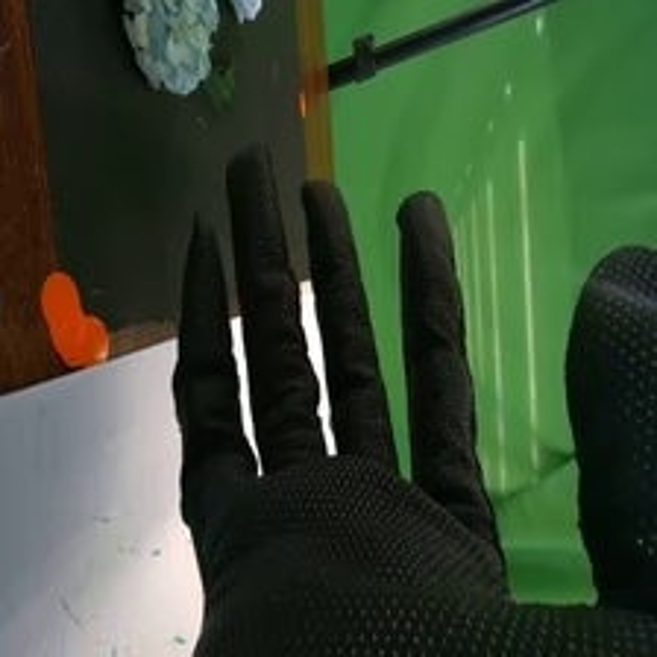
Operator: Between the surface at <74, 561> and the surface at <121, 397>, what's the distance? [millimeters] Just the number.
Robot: 40
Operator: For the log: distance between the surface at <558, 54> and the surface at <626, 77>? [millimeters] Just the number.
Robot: 206
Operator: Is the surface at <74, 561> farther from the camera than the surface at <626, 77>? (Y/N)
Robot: N
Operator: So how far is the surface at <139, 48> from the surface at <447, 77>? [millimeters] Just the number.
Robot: 1283
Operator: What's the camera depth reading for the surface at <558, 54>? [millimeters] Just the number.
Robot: 1143
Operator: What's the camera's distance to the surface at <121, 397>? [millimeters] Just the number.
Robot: 148
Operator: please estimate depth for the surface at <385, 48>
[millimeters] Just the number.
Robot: 491
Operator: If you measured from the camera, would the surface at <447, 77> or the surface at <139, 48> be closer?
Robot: surface at <139, 48>
